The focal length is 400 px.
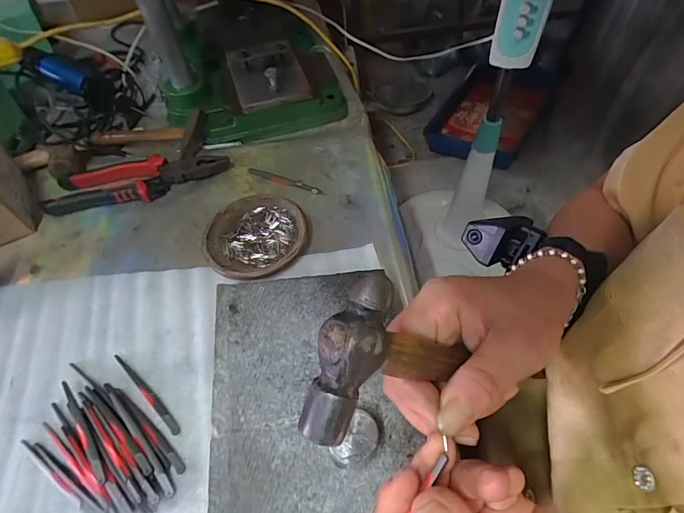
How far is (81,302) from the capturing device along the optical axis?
42.7 centimetres

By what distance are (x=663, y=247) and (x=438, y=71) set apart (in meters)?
1.56

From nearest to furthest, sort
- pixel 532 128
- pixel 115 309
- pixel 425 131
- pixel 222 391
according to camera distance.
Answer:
pixel 222 391 → pixel 115 309 → pixel 532 128 → pixel 425 131

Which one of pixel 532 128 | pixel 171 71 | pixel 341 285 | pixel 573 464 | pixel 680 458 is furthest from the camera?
pixel 532 128

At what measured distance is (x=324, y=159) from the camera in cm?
53.6

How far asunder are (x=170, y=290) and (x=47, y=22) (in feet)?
2.74

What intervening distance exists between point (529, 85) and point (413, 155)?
43.8cm

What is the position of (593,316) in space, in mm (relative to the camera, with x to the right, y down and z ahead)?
(155, 37, 249)

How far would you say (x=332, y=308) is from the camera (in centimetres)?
34.8

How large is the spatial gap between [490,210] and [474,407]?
3.354 ft

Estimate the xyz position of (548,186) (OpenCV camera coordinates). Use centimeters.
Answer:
(59.8, -20.2, 117.1)

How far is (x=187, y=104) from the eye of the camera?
58.3 cm

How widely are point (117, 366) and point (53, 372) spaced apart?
0.06 m

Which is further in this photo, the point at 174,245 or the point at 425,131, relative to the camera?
the point at 425,131

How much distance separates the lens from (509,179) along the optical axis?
1.18 meters

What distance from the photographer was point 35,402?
14.55 inches

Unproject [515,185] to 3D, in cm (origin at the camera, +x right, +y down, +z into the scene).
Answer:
(50.0, -20.5, 116.6)

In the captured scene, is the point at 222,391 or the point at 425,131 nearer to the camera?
the point at 222,391

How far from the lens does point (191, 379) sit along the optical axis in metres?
0.37

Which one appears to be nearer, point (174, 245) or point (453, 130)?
point (174, 245)

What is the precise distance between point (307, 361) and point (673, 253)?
0.24 meters

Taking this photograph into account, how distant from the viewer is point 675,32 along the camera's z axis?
0.78m

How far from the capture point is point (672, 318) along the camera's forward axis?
8.21 inches
